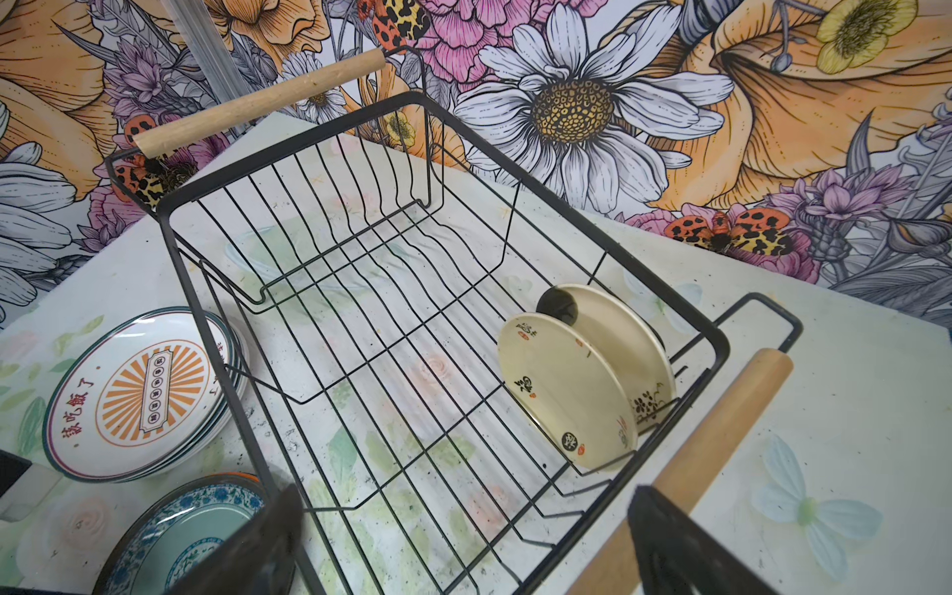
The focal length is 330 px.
Question: With the gripper at the image centre, which of its sides is more likely to bump the wooden handle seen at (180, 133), left or right?
a. right
b. left
Answer: b.

Question: If an object at the centre and the wooden handle were listed from left to right, would the wooden handle be listed before or after the centre object?
a. before
b. after
Answer: a.

